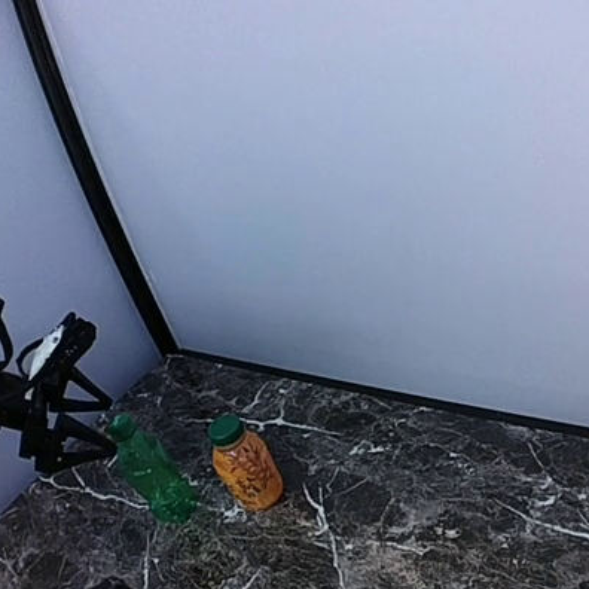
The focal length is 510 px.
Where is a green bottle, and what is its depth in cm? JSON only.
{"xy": [146, 464], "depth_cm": 53.7}
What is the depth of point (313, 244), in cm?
64.0
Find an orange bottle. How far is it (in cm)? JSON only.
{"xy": [244, 464], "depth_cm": 54.1}
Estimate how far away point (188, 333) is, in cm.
94.2
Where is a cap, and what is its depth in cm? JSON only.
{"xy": [225, 432], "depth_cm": 53.2}
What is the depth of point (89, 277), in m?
0.83
